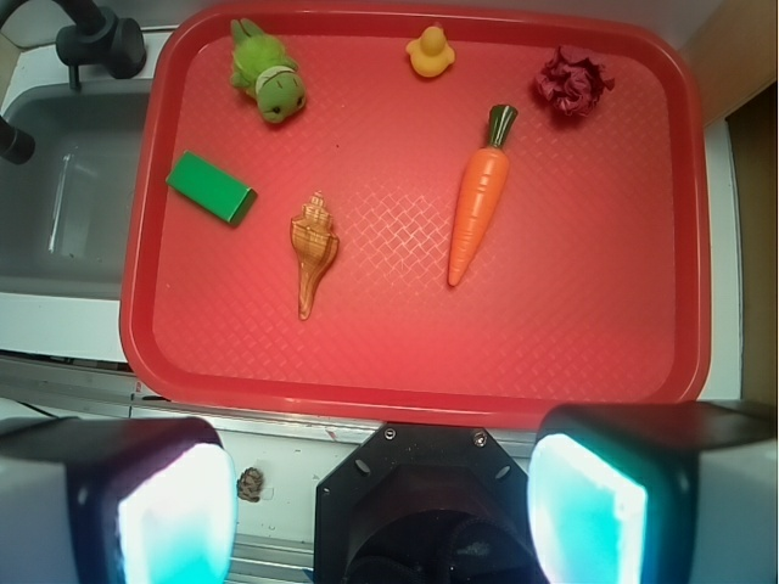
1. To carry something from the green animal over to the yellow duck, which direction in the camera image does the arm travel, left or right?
right
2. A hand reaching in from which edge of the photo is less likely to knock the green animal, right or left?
right
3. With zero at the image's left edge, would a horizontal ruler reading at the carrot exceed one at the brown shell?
yes
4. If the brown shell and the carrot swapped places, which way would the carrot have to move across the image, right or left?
left
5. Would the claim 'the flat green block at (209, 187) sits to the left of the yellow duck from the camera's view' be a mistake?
no
